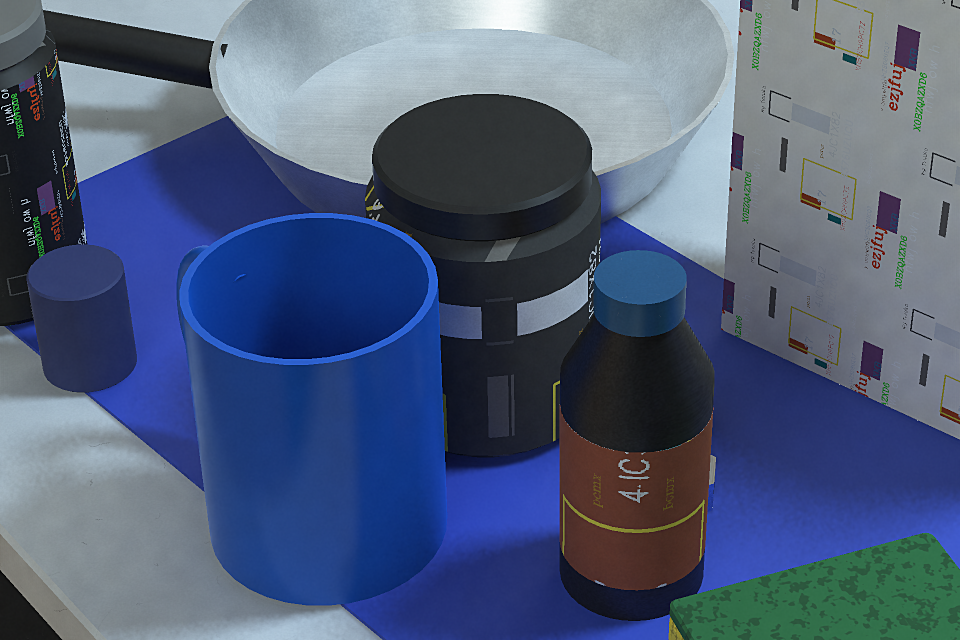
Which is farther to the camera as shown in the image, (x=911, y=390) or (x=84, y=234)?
(x=84, y=234)

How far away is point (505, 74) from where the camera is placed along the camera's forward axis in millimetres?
1044

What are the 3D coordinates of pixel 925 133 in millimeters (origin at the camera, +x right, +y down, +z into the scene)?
(159, -66, 763)

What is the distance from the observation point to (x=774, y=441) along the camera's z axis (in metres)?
0.826

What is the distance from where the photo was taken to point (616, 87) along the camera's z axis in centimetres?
103.2

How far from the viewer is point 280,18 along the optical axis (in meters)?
1.037

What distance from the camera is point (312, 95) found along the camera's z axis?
1032mm

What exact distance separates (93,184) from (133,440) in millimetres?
185

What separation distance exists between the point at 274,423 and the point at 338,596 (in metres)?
0.081

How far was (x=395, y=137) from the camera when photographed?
0.789 m

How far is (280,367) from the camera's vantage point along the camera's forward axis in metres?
0.695

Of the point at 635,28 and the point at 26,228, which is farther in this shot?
the point at 635,28

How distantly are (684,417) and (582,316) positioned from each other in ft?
0.351

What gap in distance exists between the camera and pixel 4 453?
32.77 inches

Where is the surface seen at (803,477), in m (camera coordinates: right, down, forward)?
(0.122, 0.059, 0.809)

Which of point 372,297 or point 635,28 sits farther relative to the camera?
point 635,28

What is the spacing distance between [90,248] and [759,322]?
0.271m
